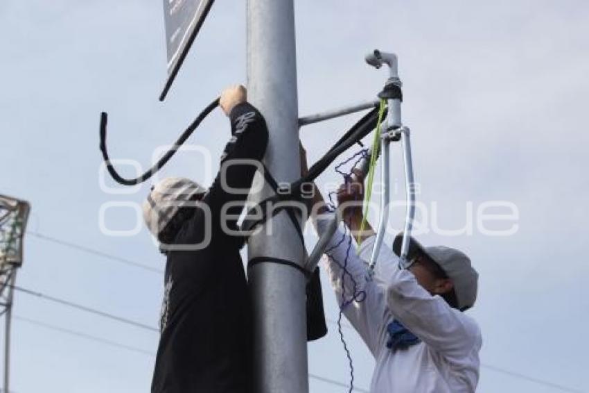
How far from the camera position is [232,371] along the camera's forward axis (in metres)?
7.05

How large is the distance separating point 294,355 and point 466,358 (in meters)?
1.35

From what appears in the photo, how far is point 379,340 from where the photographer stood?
29.8ft

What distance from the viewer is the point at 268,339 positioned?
7.18 m

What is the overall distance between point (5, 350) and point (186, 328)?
35273 mm

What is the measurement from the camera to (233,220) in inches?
294

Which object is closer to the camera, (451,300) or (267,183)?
(267,183)

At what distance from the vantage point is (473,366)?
8.32 m

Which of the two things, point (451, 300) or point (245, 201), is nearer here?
point (245, 201)

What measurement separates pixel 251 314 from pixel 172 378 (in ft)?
1.54

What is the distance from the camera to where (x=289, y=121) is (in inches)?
310

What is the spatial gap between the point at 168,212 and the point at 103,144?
0.39m

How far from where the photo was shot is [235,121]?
7.69m

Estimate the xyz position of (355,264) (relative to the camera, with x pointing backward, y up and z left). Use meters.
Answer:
(-9.02, -0.30, -0.27)

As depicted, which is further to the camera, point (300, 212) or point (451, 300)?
point (451, 300)

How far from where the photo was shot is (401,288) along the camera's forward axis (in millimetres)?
7969

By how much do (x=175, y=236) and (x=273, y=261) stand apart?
686 millimetres

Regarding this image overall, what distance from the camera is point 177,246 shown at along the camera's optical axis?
7.70m

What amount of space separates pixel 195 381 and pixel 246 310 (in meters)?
0.45

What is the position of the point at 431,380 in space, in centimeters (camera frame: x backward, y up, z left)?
(-826, -74, -55)

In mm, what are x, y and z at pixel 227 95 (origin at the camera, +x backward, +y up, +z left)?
(-8151, 400, 265)
